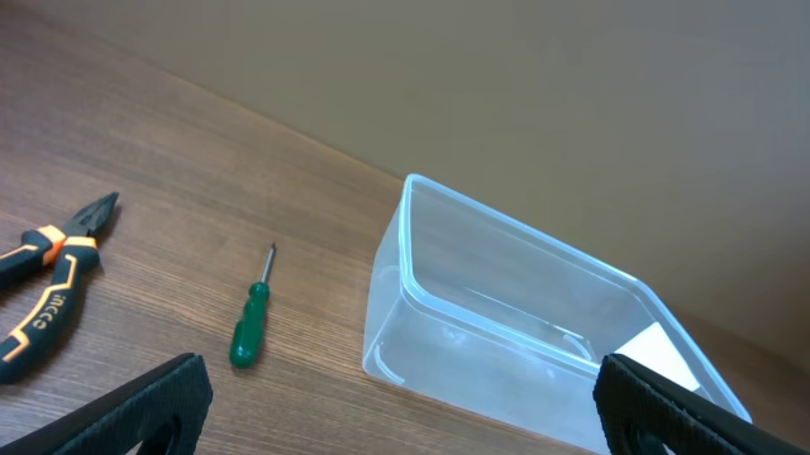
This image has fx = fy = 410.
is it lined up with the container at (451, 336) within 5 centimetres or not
no
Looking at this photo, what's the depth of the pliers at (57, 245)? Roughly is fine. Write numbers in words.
twenty-six centimetres
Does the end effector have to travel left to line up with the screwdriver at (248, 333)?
yes
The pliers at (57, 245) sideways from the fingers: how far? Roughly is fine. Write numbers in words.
left by twenty-two centimetres
